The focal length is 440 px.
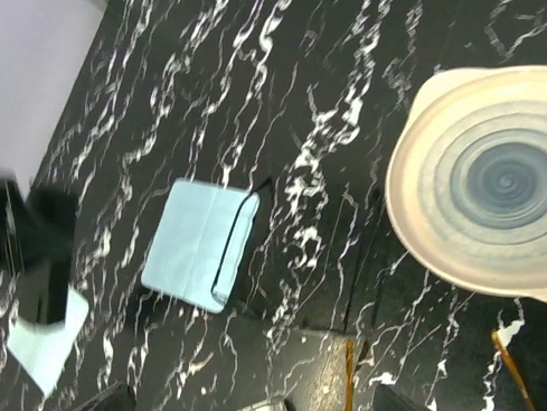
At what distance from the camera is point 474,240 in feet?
1.074

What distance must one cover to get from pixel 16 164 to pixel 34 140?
0.057 meters

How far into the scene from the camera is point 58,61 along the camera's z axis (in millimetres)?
666

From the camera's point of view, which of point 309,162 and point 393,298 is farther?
point 309,162

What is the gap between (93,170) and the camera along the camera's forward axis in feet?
1.937

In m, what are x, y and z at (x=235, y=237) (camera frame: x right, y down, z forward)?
(-0.040, 0.034, 0.457)

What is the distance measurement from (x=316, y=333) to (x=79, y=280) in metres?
0.358

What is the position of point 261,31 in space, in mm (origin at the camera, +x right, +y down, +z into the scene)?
(-14, -187, 485)

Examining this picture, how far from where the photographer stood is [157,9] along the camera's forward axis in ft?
1.872

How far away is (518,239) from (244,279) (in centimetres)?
24.5

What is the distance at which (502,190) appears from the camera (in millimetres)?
328

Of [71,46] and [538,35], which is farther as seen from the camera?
[71,46]

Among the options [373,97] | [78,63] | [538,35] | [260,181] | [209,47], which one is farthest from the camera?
[78,63]

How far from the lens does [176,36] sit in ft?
1.795

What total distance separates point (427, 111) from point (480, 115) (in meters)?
0.039

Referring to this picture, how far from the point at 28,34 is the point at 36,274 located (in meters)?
0.508

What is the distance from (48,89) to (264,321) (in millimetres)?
514

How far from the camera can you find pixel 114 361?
0.080 meters

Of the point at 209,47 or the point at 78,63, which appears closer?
the point at 209,47

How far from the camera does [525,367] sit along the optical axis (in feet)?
1.008

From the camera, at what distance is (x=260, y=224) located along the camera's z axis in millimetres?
447

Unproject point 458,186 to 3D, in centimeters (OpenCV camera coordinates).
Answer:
(14.3, -1.4, 34.6)

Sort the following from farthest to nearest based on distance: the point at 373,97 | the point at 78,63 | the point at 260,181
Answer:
the point at 78,63 → the point at 260,181 → the point at 373,97
